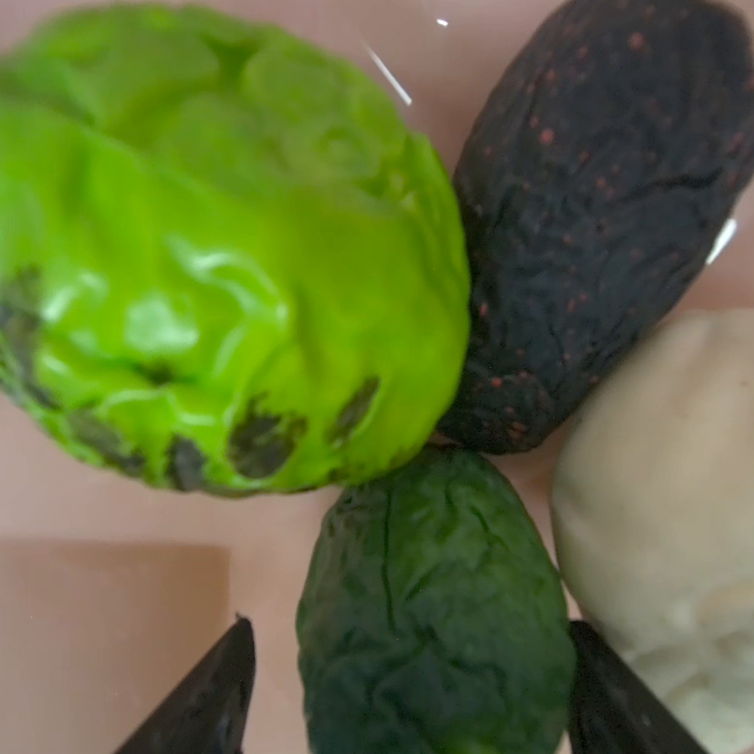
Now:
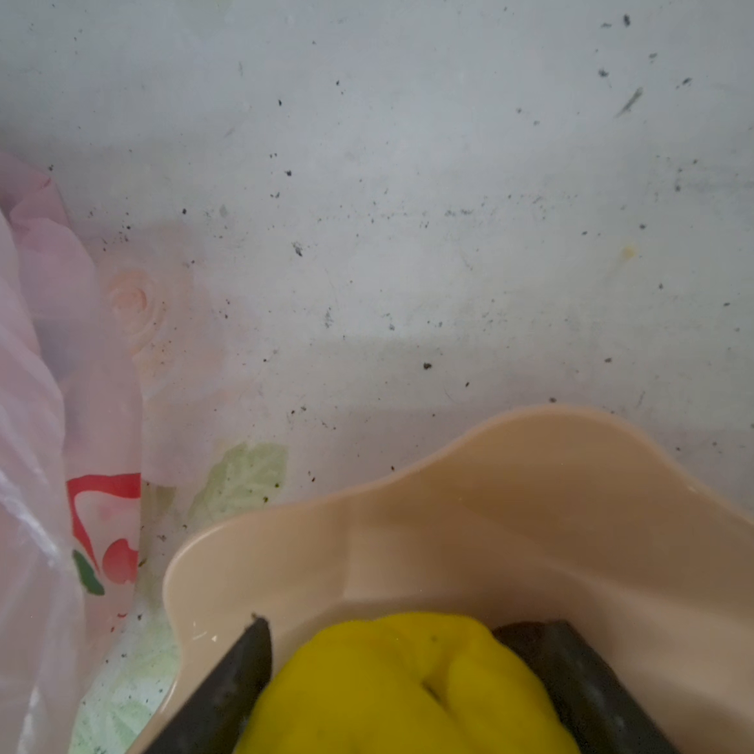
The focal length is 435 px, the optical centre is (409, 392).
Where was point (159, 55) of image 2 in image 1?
out of view
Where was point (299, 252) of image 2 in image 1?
out of view
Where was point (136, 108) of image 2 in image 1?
out of view
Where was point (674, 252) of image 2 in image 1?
out of view
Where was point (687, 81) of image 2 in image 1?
out of view
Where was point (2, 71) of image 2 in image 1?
out of view
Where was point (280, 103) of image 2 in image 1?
out of view
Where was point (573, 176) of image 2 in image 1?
out of view
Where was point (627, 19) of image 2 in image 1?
out of view
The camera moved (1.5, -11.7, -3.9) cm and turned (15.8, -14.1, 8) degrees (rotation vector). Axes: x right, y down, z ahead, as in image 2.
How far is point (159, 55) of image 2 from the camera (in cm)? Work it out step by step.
In image 1: out of view, so can't triangulate
Depth ≈ 19.7 cm
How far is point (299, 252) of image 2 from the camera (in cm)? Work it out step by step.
In image 1: out of view, so can't triangulate
Depth ≈ 18.0 cm
